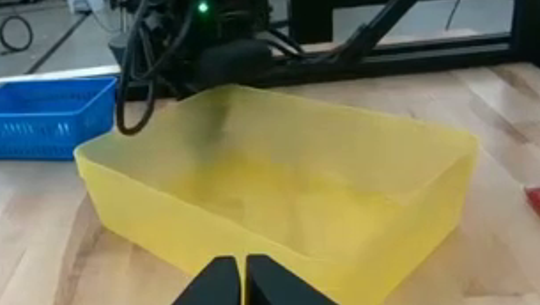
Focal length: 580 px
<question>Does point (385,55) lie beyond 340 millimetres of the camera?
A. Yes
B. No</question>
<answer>A. Yes</answer>
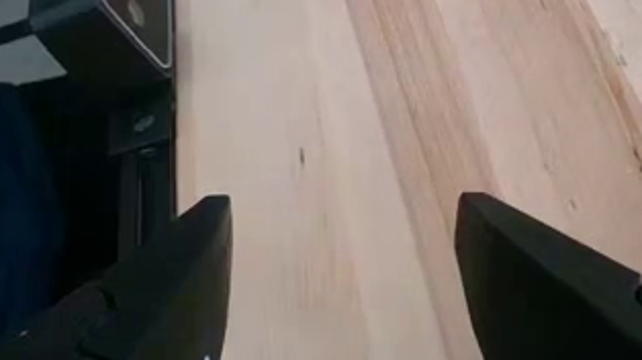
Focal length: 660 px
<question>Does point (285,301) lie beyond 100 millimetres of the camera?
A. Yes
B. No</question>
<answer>A. Yes</answer>
